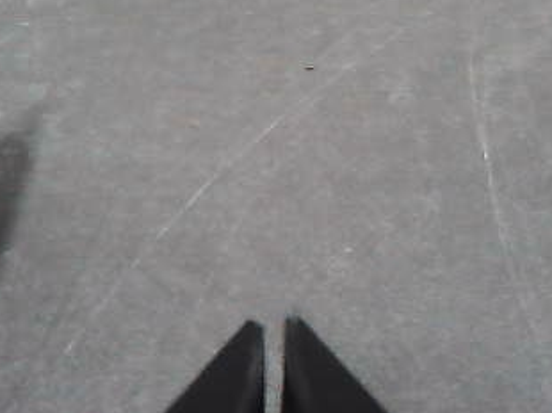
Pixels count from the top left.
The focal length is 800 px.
The surface at (82, 198) and the surface at (50, 314) are 70 mm apart.
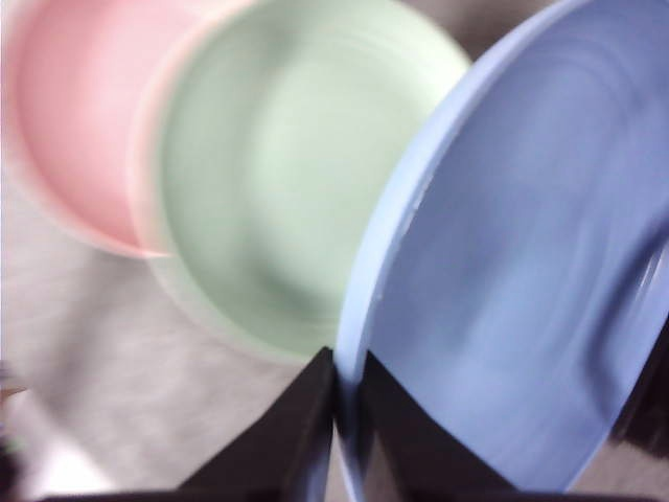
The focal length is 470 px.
The surface at (151, 294) and the surface at (321, 460) are 379 mm apart.
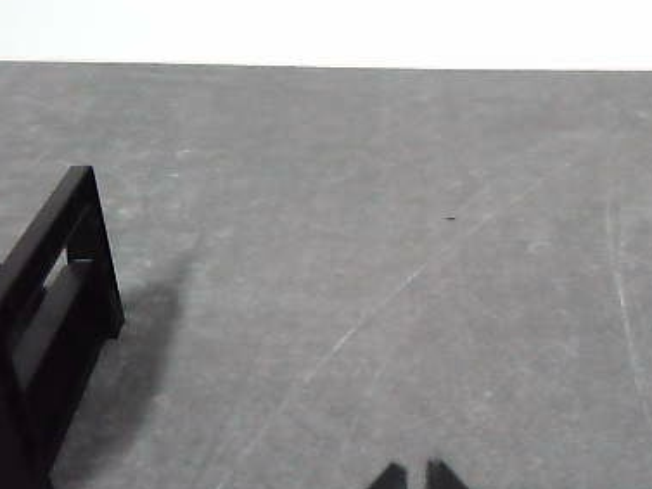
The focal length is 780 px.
The surface at (97, 317) and the surface at (146, 128) are 259 mm apart.
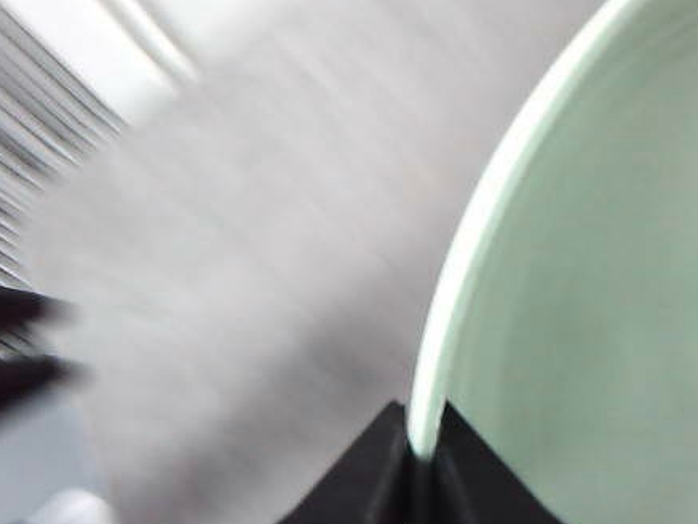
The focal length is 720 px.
The surface at (470, 18) and the surface at (366, 238) are 215 mm apart.
